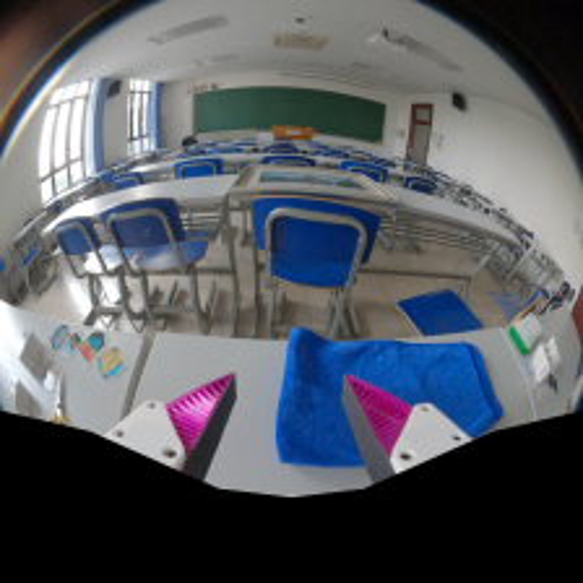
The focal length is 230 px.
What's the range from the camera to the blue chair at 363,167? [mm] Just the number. 1492
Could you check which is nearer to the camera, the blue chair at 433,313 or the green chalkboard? blue chair
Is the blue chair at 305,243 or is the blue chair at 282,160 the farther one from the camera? blue chair at 282,160
